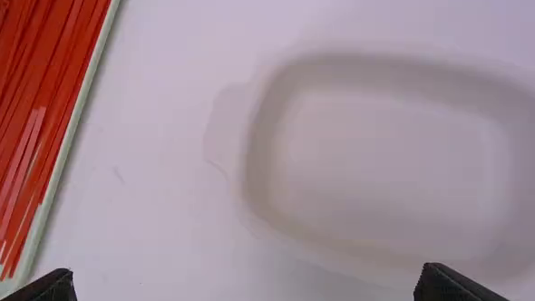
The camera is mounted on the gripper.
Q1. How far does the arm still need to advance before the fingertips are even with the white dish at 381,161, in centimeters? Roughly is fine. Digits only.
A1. 16

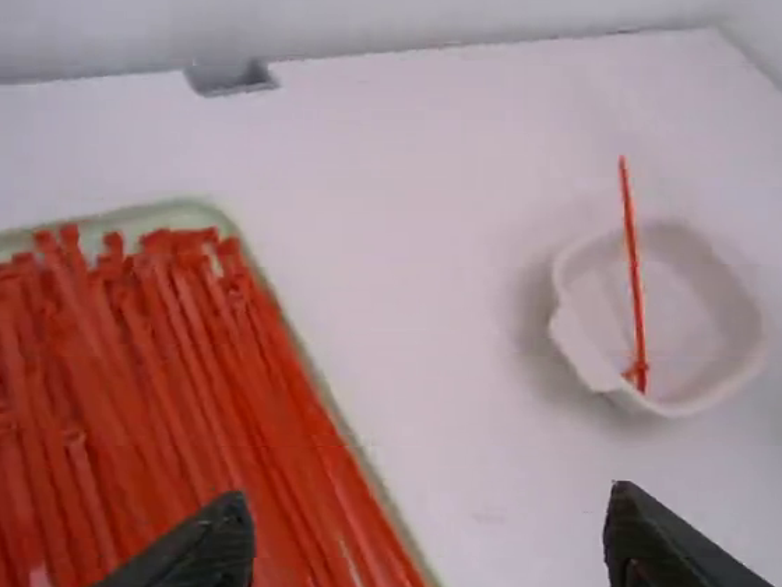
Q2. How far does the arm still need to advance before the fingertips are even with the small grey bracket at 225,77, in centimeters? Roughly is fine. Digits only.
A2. 39

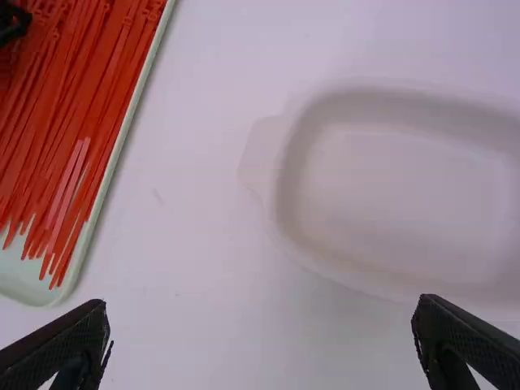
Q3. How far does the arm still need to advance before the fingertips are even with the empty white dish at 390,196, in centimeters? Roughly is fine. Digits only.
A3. 15

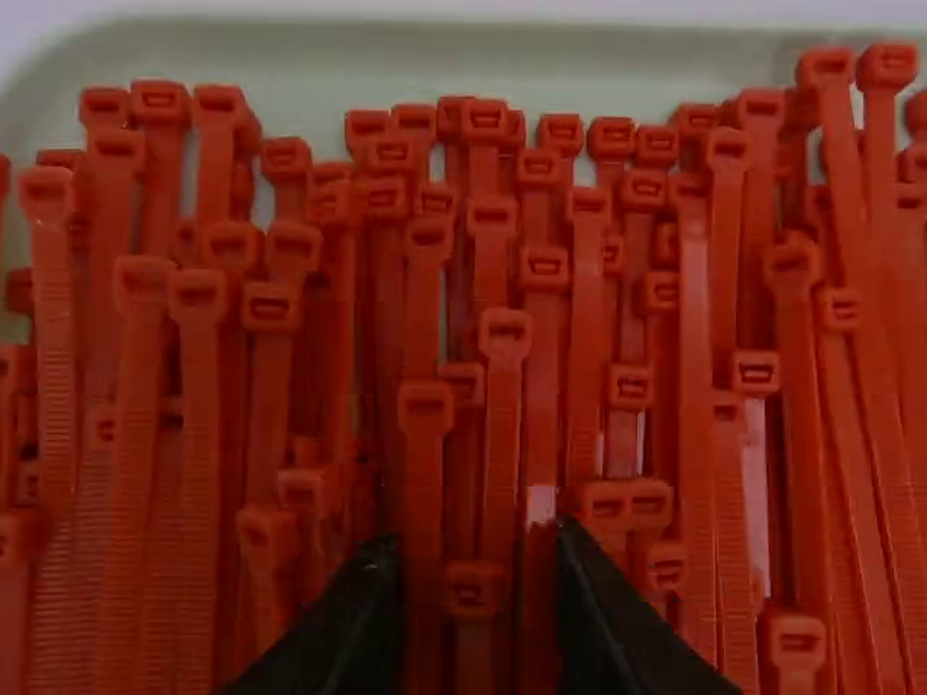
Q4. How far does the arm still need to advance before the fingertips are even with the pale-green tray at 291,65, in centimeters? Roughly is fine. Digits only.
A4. 6

